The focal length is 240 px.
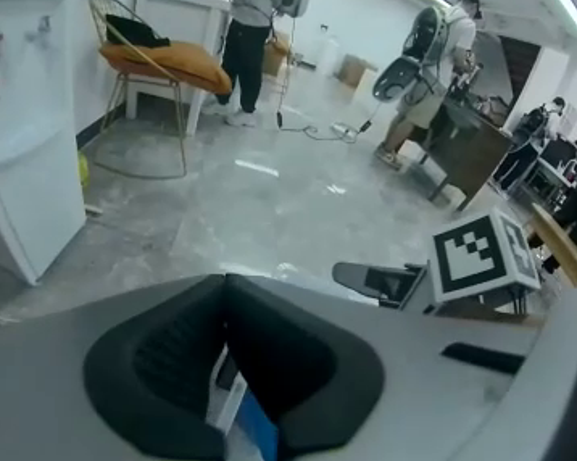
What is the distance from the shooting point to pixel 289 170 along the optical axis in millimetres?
1529

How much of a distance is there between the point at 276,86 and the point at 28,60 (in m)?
3.17

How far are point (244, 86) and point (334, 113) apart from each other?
1.68m

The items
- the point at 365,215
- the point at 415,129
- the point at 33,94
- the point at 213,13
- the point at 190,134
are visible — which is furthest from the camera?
the point at 415,129

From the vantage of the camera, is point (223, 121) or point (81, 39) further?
point (223, 121)

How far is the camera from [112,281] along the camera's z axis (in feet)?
2.19

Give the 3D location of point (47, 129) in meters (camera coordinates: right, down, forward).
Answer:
(-0.520, -0.185, 0.334)

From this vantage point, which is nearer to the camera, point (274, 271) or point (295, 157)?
point (274, 271)

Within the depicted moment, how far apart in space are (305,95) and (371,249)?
254.4 cm

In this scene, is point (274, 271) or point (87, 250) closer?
point (87, 250)

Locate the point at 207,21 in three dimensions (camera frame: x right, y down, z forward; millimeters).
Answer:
(-366, -1038, 877)

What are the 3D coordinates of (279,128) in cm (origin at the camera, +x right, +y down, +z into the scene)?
(-4.9, -84.2, 192.9)

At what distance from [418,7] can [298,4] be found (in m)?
5.15

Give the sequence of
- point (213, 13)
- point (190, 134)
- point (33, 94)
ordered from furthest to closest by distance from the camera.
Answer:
point (190, 134) > point (213, 13) > point (33, 94)

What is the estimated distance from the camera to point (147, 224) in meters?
0.85

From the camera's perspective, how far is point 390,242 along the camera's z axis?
4.725 feet

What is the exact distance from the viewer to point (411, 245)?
4.954 feet

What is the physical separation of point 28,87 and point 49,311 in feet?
2.03

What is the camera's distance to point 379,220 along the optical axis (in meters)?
1.56

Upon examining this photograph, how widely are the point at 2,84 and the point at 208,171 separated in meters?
1.03

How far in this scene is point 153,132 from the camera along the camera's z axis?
3.976 ft

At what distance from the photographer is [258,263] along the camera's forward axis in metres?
0.98

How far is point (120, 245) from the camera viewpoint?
74.4 cm
